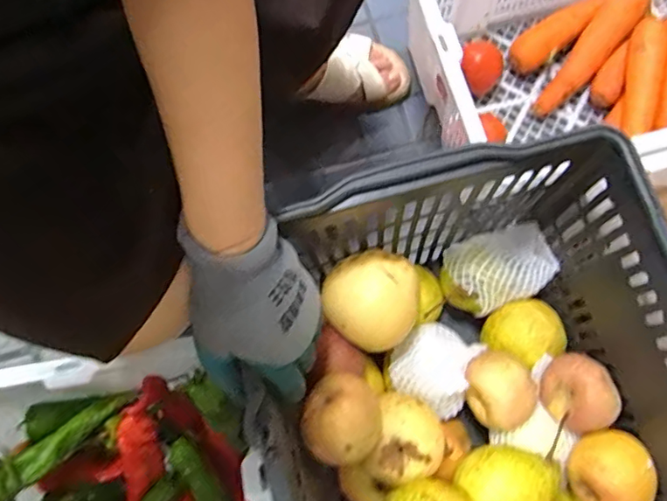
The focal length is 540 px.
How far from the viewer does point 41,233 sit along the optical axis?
13.64 inches

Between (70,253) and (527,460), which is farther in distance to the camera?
(527,460)

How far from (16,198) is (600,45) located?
64.6cm

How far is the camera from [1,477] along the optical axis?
1.417 feet

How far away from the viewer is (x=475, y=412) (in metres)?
0.515

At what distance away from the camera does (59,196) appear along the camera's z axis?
0.349 meters

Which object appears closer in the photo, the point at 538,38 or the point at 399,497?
the point at 399,497

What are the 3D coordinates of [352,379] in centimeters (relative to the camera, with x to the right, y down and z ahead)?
(1.6, 10.3, 43.7)

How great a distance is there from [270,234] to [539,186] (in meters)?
0.245

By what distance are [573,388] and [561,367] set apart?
0.068 feet

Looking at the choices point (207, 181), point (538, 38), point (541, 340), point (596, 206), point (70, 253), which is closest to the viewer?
point (207, 181)

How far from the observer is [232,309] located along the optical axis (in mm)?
340

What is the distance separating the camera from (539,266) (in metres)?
0.535

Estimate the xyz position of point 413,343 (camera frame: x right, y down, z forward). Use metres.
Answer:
(0.078, 0.088, 0.517)

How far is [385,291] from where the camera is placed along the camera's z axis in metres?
0.462

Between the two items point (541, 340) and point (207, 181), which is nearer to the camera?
point (207, 181)

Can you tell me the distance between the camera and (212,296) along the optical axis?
0.338 metres

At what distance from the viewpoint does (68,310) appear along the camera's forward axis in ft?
1.148

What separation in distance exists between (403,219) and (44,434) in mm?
391

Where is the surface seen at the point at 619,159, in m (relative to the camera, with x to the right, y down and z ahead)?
(0.210, -0.067, 0.385)

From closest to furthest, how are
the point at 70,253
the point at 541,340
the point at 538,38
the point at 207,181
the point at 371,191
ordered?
the point at 207,181, the point at 70,253, the point at 371,191, the point at 541,340, the point at 538,38

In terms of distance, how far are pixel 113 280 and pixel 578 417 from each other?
40.2 cm

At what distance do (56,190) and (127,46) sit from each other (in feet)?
0.340
